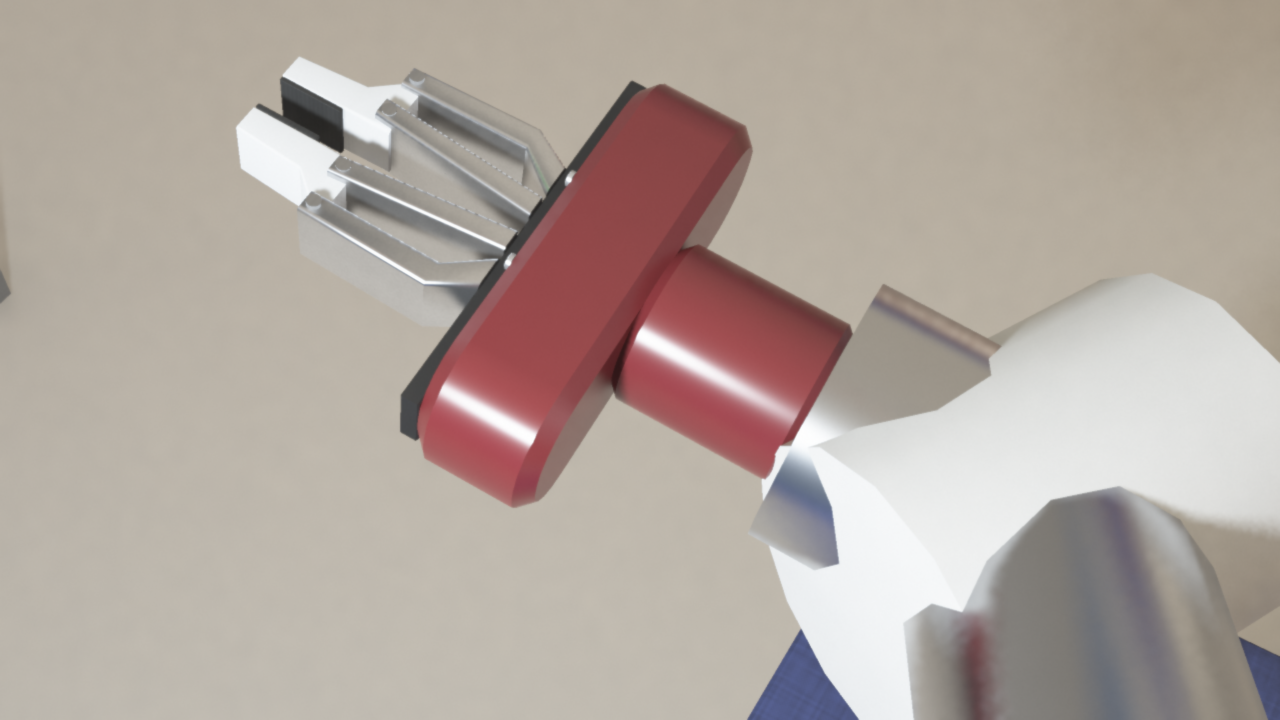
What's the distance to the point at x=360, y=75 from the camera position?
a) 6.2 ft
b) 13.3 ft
a
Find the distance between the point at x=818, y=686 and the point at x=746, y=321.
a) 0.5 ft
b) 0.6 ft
b
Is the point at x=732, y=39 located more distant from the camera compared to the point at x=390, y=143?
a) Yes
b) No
a
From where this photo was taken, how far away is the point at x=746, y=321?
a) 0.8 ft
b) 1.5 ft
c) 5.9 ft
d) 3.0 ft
b
